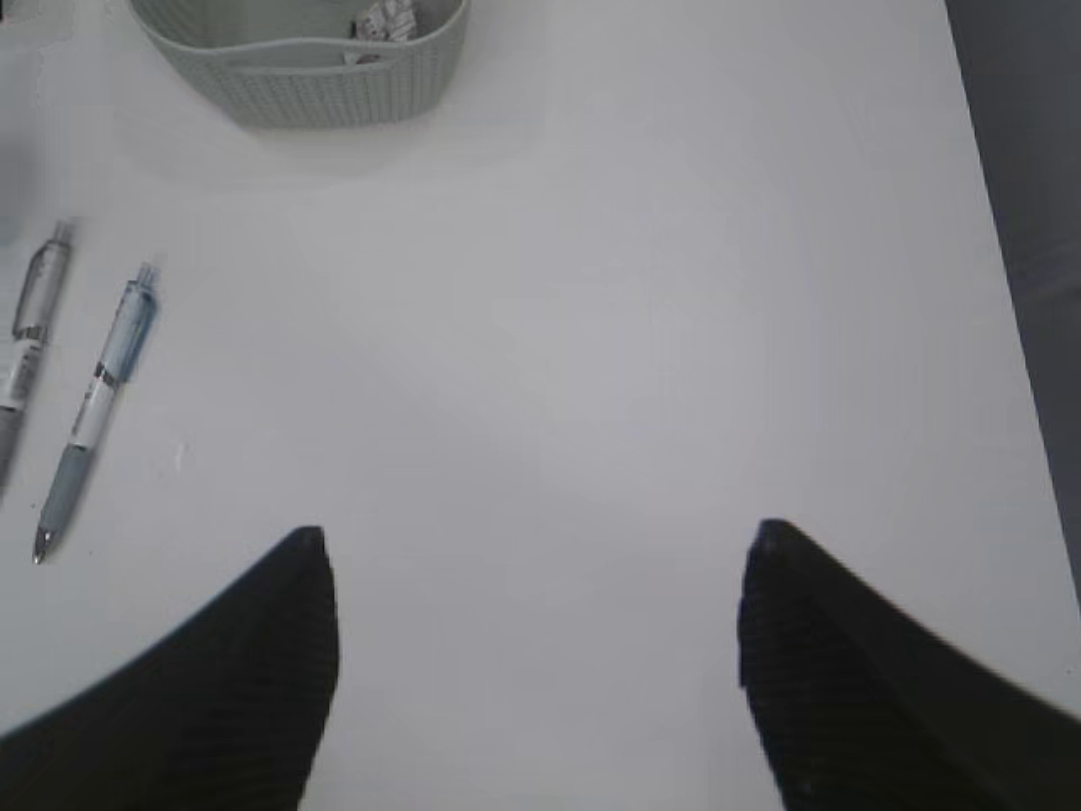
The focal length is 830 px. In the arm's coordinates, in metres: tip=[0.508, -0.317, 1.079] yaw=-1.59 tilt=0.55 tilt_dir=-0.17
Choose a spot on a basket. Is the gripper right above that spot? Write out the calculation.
Basket: at (272, 59)
Where the gripper would land: (474, 492)
Offset right in the image ≈ -0.089 m
Offset up in the image ≈ 0.187 m
Image right, in the arm's axes = (cos(yaw), sin(yaw)) = (cos(-1.59), sin(-1.59)) = (-0.019, -1.000)
Image up, in the arm's axes = (-sin(yaw), cos(yaw)) = (1.000, -0.019)
Move = offset right × image right + offset up × image up = -0.089 × (-0.019, -1.000) + 0.187 × (1.000, -0.019) = (0.189, 0.085) m
New position = tip + move = (0.508, -0.317) + (0.189, 0.085) = (0.697, -0.232) m
Length of the move = √(0.189² + 0.085²) = 0.207 m
Lined up (within 0.02 m)? 0.207 ≥ 0.02, so no
